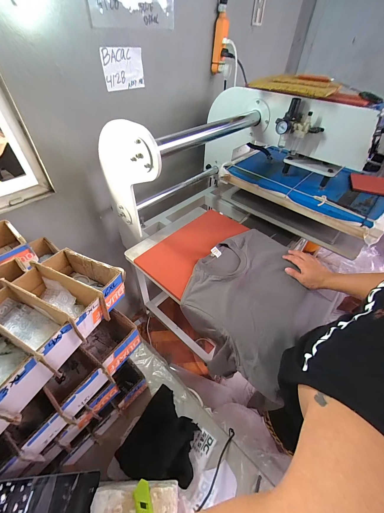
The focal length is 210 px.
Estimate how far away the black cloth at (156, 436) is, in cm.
45.5
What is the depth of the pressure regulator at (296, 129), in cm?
70.9
